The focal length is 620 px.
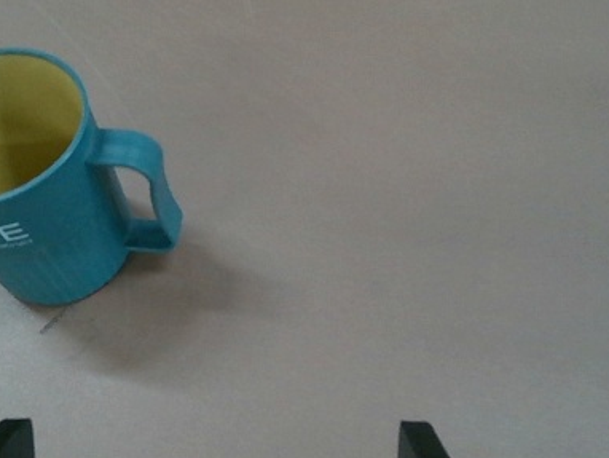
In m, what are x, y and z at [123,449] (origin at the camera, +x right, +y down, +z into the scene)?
(-0.079, 0.096, 0.264)

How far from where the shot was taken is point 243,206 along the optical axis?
0.329m

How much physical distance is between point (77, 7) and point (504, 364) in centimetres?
35.1

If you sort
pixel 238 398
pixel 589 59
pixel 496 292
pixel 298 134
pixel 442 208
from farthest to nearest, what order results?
pixel 589 59 > pixel 298 134 > pixel 442 208 > pixel 496 292 > pixel 238 398

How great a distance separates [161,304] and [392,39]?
0.723ft

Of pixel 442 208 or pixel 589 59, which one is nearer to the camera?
pixel 442 208

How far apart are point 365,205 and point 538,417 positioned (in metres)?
0.128

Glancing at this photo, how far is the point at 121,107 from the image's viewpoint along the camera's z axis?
0.366 m

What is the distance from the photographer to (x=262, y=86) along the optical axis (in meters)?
0.373

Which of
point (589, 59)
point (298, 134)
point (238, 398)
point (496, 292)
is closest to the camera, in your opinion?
point (238, 398)

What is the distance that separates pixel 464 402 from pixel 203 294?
0.130 meters

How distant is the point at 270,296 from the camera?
11.90 inches

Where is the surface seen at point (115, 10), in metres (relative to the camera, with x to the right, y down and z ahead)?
(-0.129, -0.149, 0.411)

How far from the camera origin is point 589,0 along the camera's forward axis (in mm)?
409

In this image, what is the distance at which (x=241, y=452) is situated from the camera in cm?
26.4

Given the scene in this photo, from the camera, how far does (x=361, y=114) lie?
36.1 cm

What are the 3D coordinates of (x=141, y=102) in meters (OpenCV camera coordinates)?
(-0.100, -0.076, 0.368)

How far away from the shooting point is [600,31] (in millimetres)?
394

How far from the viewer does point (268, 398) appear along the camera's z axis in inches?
10.88

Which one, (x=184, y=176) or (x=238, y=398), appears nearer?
(x=238, y=398)

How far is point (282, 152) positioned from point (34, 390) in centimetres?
17.7

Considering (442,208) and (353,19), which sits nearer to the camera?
(442,208)

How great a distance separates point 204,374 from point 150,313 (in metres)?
0.042
